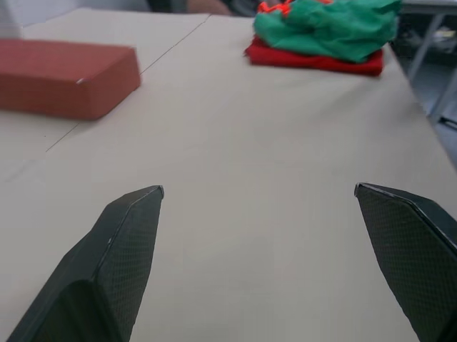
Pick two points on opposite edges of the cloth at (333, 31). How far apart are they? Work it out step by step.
Actual size ≈ 22.1 cm
Endpoints: (255, 31), (395, 31)
Size in the image = 395 − 255 = 140 px
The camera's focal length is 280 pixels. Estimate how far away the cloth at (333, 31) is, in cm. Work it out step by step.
Distance = focal length × actual size / size in the image = 280 × 22.1 / 140 = 44.2 cm
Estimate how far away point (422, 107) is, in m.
0.364
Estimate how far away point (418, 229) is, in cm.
6.8
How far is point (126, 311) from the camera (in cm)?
6.5
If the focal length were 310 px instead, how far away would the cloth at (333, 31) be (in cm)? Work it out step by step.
Distance = focal length × actual size / size in the image = 310 × 22.1 / 140 = 48.9 cm
